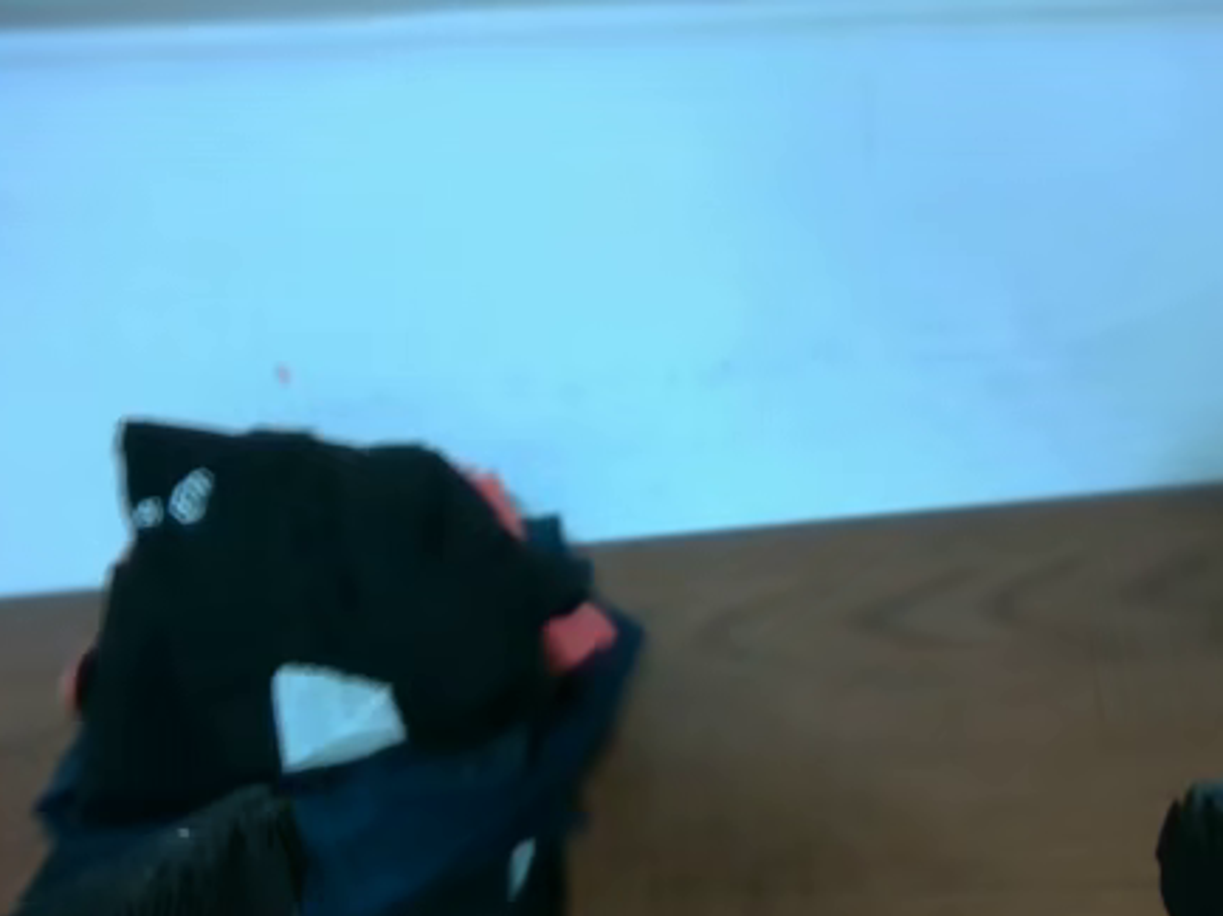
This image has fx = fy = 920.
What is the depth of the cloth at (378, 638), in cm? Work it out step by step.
Physical span ≈ 20.3 cm
Edges: (105, 620), (543, 650)
Span in the image = sqrt((543 - 105)^2 + (650 - 620)^2) = 439 px
Depth = focal length * physical span / span in the image = 920 * 20.3 / 439 = 42.5 cm
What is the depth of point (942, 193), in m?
0.54
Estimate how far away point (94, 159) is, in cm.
47.1
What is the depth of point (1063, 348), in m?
0.62
